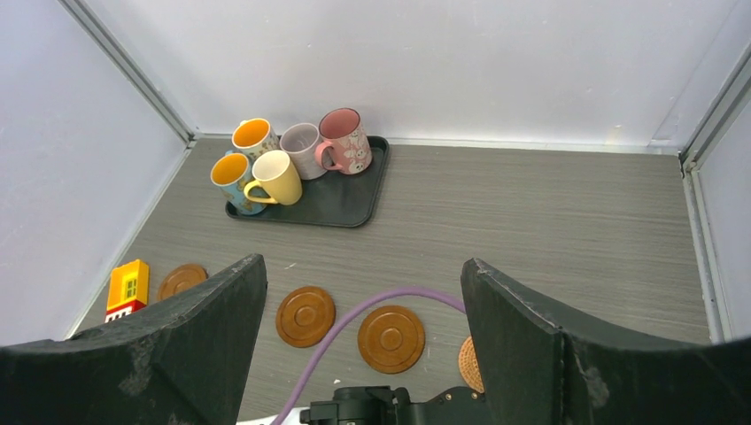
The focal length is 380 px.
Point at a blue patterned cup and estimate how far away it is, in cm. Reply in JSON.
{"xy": [230, 172], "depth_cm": 79.6}
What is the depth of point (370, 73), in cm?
75.8
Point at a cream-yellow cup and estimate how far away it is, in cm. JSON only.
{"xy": [274, 172], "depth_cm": 78.6}
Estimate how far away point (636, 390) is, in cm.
5.3
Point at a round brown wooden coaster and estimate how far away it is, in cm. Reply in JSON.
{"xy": [392, 331], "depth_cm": 62.7}
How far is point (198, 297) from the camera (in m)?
0.099
